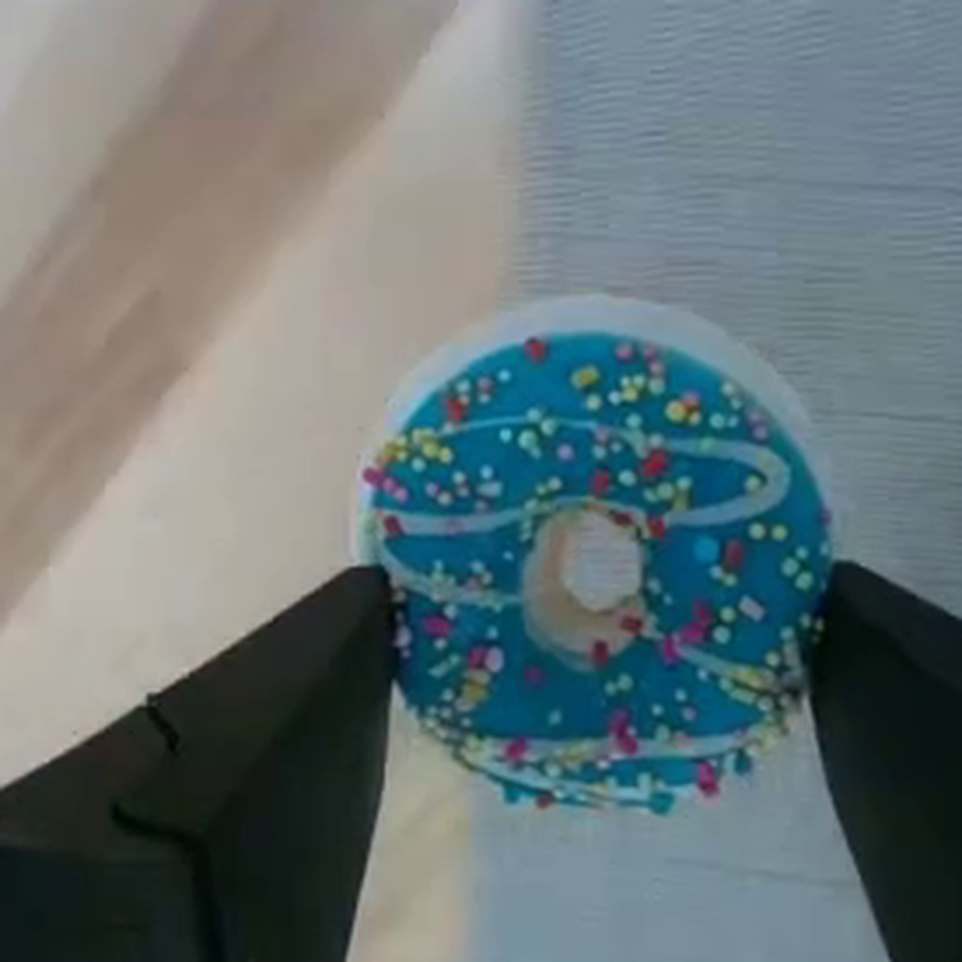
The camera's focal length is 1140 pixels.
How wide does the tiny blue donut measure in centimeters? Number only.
4.2
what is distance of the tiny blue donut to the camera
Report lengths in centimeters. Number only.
10.1
